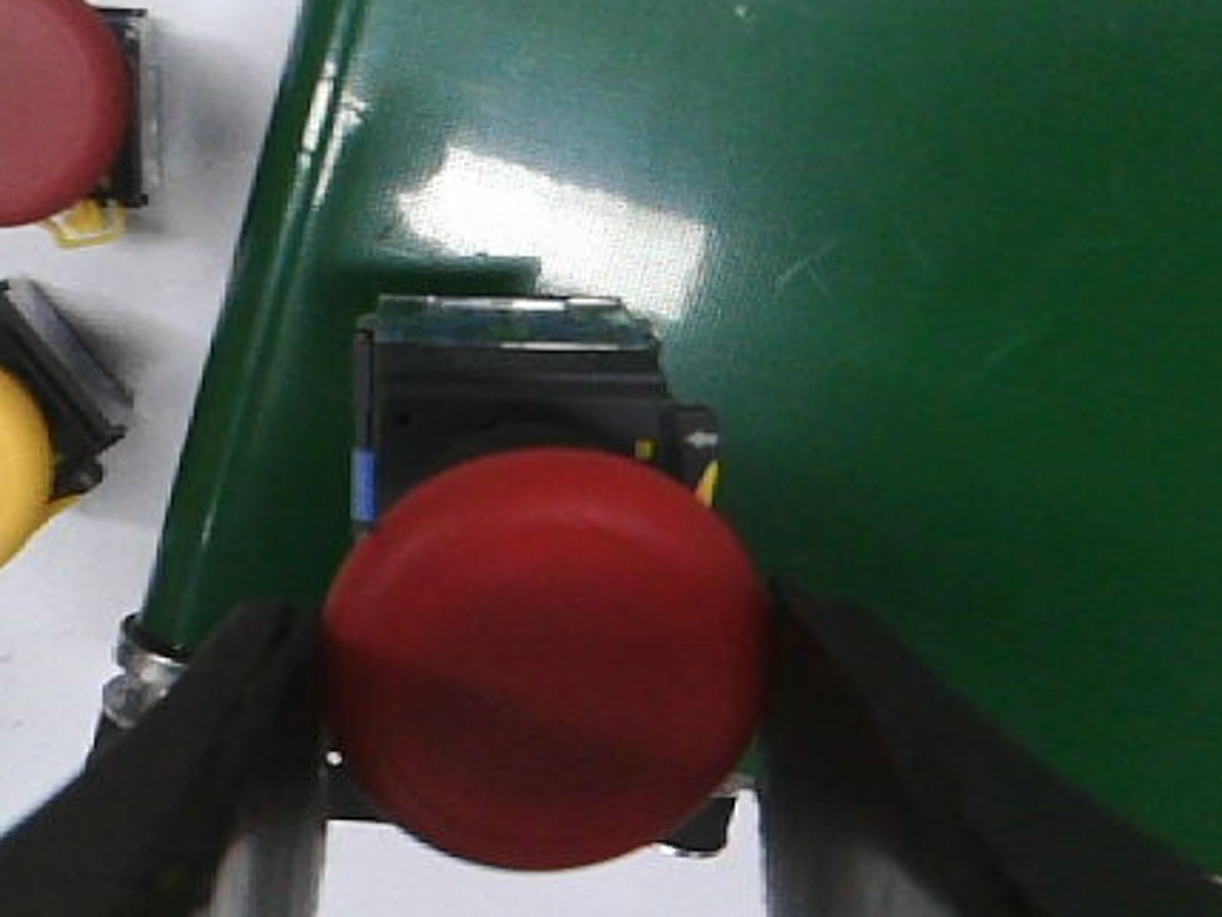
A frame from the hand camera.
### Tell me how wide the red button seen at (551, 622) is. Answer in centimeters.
3.9

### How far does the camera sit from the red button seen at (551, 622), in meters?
0.120

